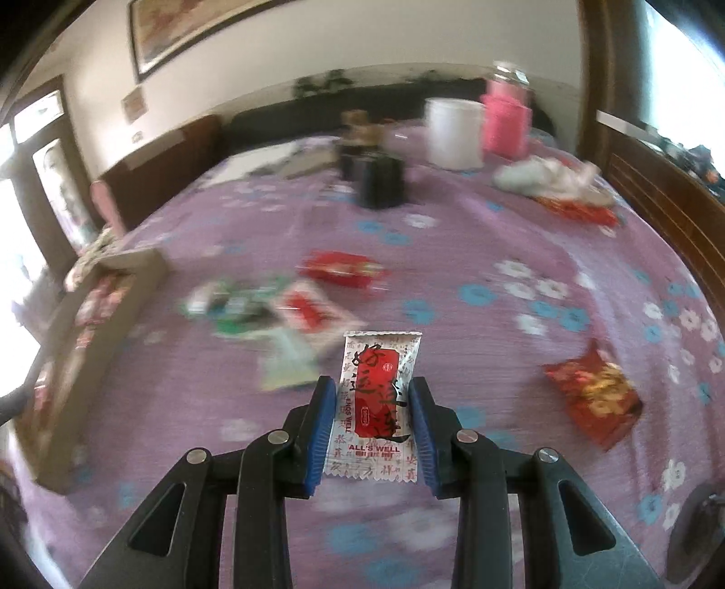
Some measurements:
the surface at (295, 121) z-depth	47.4 in.
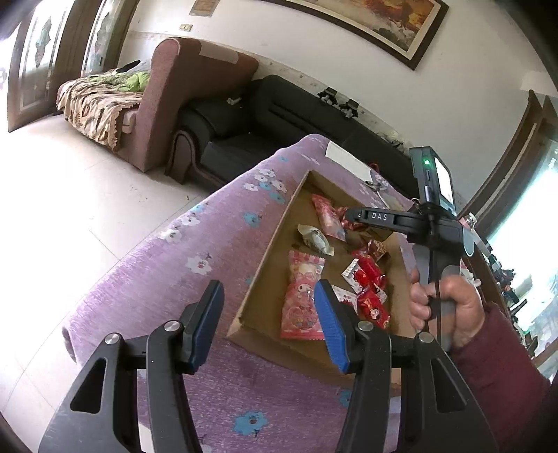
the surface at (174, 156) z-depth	50.3 in.
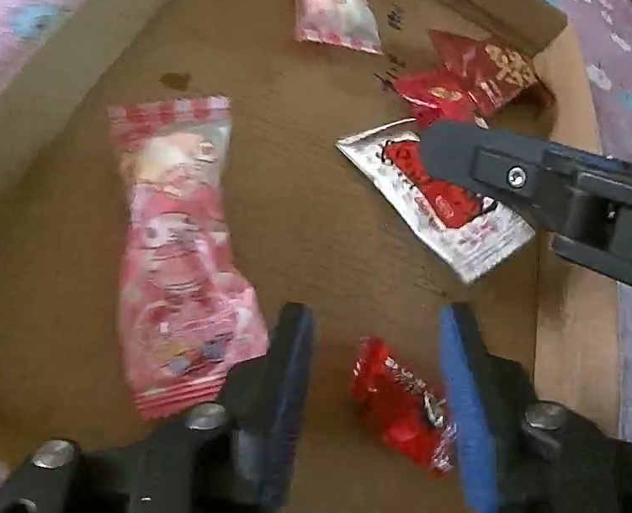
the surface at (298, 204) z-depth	6.9 in.
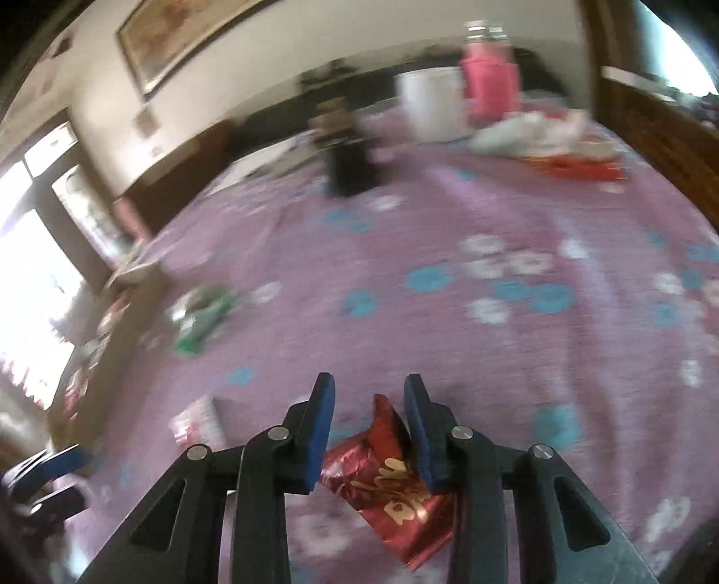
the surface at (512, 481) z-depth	2.4 in.
